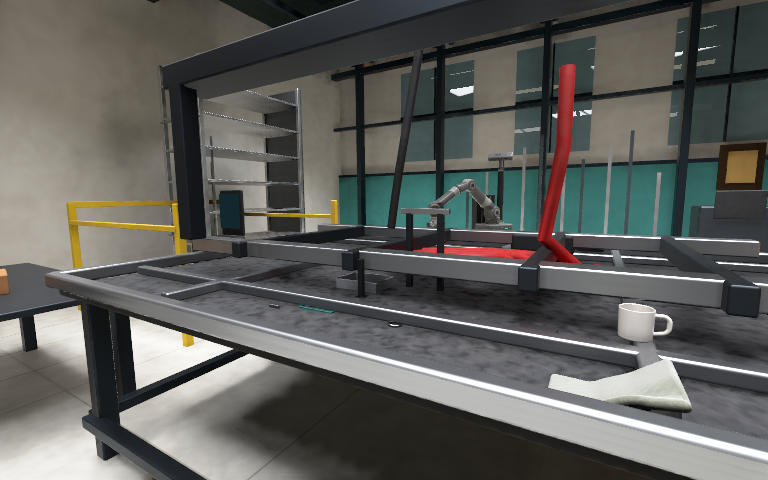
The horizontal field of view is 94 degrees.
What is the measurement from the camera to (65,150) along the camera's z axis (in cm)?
491.7

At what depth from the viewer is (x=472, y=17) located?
1.18m

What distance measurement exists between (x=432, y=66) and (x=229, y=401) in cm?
832.5

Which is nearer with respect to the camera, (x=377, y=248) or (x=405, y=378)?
(x=405, y=378)

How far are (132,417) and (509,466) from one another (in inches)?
87.69

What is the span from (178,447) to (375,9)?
91.46 inches

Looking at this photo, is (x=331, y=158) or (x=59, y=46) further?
(x=331, y=158)

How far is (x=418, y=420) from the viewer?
7.161 feet

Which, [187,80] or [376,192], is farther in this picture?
[376,192]

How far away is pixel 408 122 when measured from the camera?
1.90 metres

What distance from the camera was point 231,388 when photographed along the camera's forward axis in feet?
8.43

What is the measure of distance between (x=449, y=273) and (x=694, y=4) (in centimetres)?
760.4

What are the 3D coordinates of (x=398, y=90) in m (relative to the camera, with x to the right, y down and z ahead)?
(0.363, -3.747, 9.055)

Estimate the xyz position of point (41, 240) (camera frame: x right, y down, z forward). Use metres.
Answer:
(-4.505, 0.007, 4.752)

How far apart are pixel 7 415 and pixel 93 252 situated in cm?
363.3

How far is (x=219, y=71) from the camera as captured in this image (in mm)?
1682

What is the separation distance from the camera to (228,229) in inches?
191.15

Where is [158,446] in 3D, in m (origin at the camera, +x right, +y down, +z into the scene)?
(-1.232, 1.128, 1.974)

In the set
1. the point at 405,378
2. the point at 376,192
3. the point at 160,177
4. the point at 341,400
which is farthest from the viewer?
the point at 376,192

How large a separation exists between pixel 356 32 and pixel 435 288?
3.582 feet

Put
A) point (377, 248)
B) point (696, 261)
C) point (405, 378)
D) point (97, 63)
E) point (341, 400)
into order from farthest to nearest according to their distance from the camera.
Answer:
point (97, 63) > point (341, 400) > point (377, 248) > point (696, 261) > point (405, 378)

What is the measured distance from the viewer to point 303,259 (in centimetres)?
167.6

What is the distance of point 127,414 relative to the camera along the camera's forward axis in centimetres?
227.0
